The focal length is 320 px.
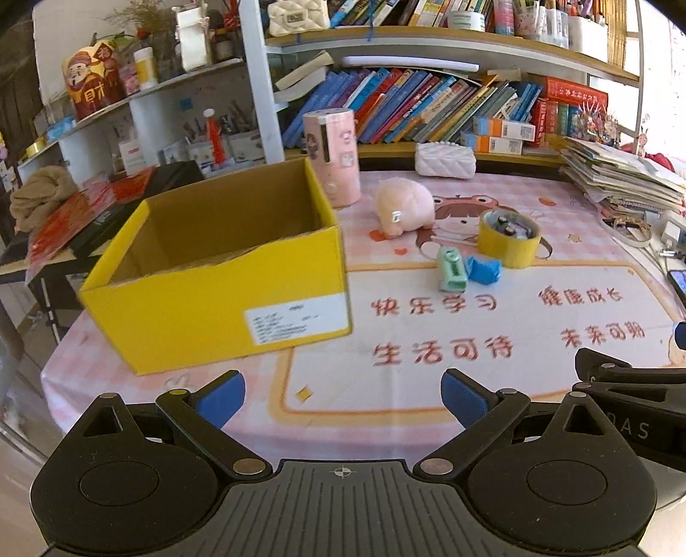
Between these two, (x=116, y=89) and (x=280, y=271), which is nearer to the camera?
(x=280, y=271)

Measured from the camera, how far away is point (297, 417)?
24.7cm

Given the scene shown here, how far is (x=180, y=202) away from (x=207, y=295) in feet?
0.734

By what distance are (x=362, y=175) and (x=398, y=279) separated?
0.372 metres

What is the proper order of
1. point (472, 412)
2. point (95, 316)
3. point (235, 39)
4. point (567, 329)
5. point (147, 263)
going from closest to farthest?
point (472, 412), point (95, 316), point (567, 329), point (147, 263), point (235, 39)

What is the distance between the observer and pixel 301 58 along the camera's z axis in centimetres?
63.1

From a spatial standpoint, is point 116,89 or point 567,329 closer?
point 567,329

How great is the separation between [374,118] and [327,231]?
576 millimetres

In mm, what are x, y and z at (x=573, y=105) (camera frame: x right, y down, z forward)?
(602, -501, 565)

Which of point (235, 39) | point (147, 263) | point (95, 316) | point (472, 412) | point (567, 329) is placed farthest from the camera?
point (235, 39)

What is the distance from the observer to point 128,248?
0.308 m

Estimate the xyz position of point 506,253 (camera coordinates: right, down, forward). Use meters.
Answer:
(0.202, -0.054, 0.360)

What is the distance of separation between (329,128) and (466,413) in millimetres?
451

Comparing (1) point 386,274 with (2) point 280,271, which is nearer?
(2) point 280,271

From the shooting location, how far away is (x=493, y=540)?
37 millimetres

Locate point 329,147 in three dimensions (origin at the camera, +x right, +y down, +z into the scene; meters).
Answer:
(-0.023, -0.231, 0.460)

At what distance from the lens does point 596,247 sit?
0.391 m

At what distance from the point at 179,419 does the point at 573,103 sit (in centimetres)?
97.1

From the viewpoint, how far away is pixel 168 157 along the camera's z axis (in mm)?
800

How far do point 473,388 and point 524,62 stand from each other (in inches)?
37.57

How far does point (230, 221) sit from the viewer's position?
0.422m

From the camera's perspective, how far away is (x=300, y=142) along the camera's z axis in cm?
70.8

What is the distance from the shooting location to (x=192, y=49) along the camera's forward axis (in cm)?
45.7
